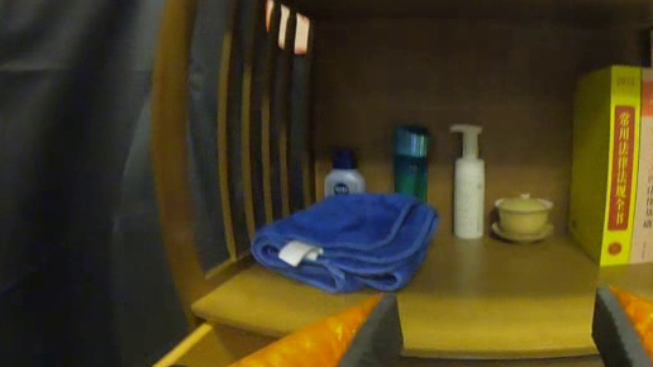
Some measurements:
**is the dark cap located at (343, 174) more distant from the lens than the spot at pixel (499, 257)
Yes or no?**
yes

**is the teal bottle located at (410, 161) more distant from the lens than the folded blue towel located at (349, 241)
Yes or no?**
yes

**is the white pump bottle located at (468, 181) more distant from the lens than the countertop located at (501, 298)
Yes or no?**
yes

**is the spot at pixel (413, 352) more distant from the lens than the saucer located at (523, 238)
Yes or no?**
no

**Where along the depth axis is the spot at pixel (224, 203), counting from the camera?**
From where the picture was taken, the spot at pixel (224, 203) is about 474 mm away.

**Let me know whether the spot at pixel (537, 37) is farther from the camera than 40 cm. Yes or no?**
yes

